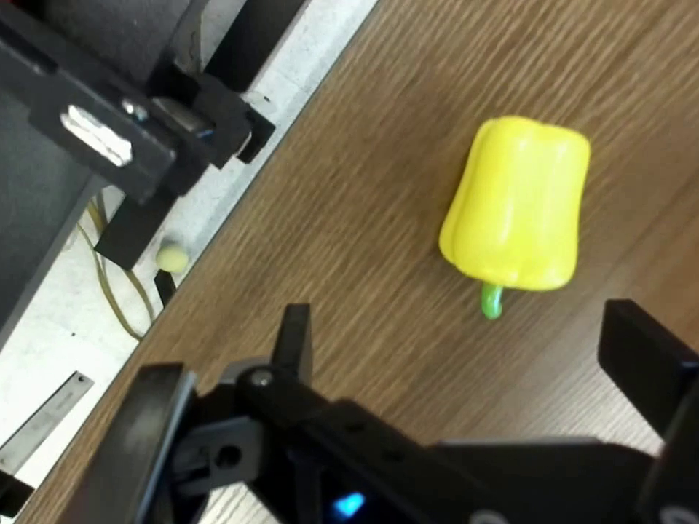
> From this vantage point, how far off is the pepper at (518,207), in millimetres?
190 mm
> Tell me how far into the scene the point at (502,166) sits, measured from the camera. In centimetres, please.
19.1 cm
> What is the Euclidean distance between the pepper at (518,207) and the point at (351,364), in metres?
0.106 m
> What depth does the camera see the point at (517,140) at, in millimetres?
190 mm
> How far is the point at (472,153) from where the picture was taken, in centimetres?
20.8 cm
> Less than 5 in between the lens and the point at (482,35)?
nope
